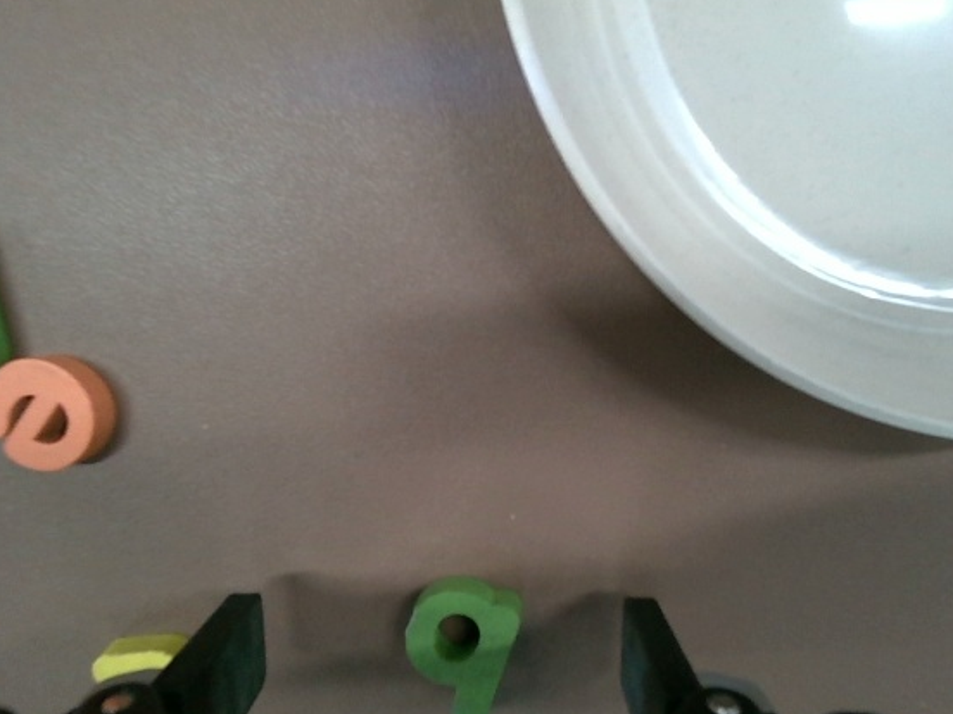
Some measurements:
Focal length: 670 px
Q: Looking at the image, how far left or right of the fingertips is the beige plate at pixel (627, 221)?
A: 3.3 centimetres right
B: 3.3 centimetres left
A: A: 3.3 centimetres right
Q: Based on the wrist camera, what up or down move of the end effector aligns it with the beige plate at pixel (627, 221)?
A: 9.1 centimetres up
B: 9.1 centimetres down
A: A: 9.1 centimetres up
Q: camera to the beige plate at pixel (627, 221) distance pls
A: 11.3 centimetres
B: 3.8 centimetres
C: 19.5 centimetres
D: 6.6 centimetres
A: A: 11.3 centimetres
